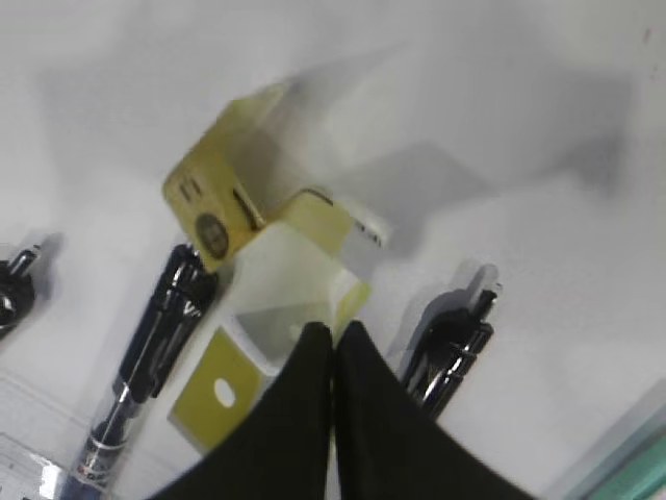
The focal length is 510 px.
Q: Is point (280,59) further away from the camera than point (5,391)?
a: No b: Yes
A: a
Q: Estimate depth: point (418,156).
a: 291 mm b: 1312 mm c: 137 mm d: 618 mm
A: c
Q: Say how far point (11,77) is from point (280,59).
a: 40 mm b: 72 mm
A: b
Q: Along the viewing direction, how far away is point (336,186)?
a: 71 mm b: 277 mm c: 140 mm d: 36 mm
A: c
